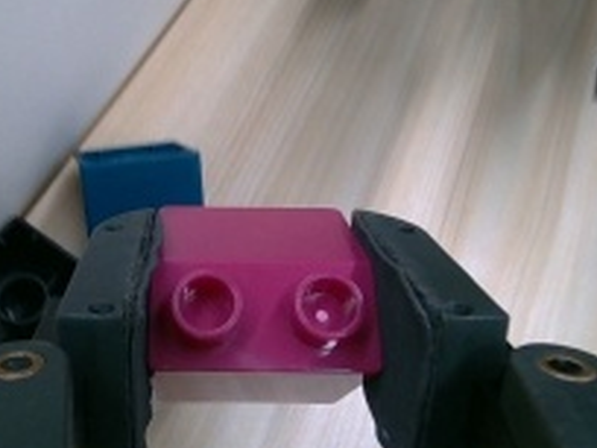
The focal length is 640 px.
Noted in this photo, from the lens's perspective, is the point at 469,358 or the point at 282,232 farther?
the point at 282,232

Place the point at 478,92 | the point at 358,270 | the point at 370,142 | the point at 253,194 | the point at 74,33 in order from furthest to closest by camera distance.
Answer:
the point at 478,92
the point at 370,142
the point at 253,194
the point at 74,33
the point at 358,270

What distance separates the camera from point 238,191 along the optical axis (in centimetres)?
20.0

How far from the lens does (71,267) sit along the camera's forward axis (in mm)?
149

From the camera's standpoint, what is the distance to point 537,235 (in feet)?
0.720

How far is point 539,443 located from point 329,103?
175 mm

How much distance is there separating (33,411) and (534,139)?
21.8cm

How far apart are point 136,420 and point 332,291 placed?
1.28 inches

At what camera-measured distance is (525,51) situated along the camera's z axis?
264 millimetres

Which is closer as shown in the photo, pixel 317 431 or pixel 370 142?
pixel 317 431

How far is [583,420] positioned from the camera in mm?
65

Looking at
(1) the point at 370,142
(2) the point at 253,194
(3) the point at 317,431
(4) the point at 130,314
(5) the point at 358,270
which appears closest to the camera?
(4) the point at 130,314

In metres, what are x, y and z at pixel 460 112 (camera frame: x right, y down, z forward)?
(0.057, -0.040, 0.240)

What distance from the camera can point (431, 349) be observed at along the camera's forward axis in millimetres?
76

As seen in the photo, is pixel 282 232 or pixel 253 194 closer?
pixel 282 232

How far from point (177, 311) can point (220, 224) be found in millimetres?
23

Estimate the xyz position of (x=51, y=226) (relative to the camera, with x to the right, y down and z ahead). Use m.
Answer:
(-0.072, 0.001, 0.178)

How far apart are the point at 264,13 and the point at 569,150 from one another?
0.121 m

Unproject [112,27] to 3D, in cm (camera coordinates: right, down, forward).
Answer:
(-5.1, -5.4, 17.0)

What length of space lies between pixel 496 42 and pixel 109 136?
0.157 metres

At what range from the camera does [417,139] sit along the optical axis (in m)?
0.228

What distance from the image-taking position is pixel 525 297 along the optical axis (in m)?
0.206

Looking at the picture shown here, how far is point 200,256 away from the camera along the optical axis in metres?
0.089
